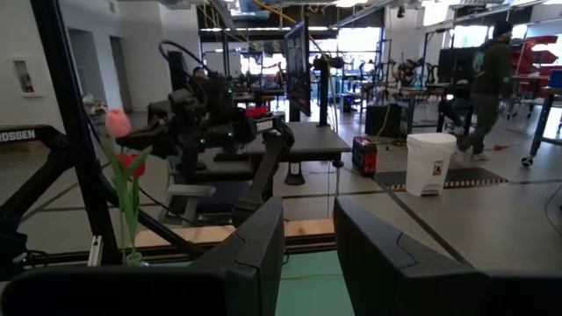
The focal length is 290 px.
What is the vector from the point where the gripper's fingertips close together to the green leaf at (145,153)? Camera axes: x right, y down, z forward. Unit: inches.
[-9.4, -1.1, 14.3]
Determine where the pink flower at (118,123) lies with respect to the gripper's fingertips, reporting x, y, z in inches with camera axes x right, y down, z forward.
[-10.5, -2.9, 13.0]
